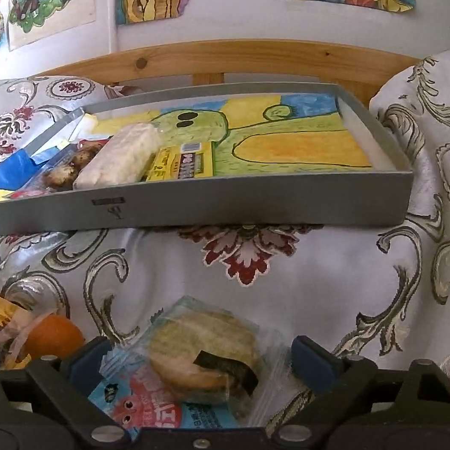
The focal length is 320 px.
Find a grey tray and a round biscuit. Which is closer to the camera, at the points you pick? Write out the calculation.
Grey tray: at (241, 210), depth ≈ 17.8 cm
Round biscuit: at (188, 342), depth ≈ 13.4 cm
Comparison: 13.4 < 17.8
Closer to the camera: round biscuit
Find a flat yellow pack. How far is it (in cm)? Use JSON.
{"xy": [183, 163], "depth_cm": 23.1}
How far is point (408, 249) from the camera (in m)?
0.15
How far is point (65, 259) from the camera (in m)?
0.20
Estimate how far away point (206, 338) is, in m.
0.14
